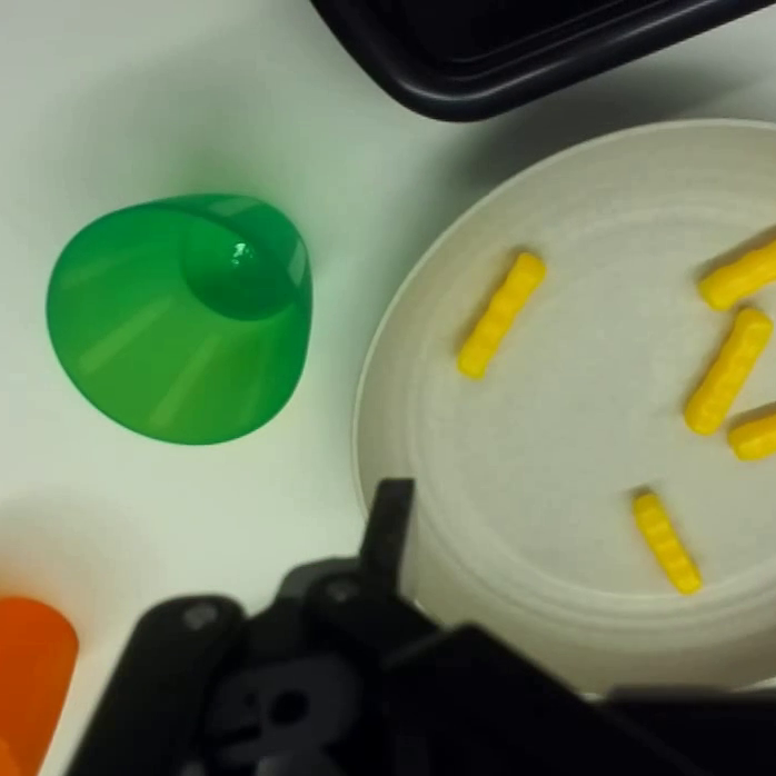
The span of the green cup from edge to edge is 86 millimetres.
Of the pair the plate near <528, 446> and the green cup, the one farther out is the plate.
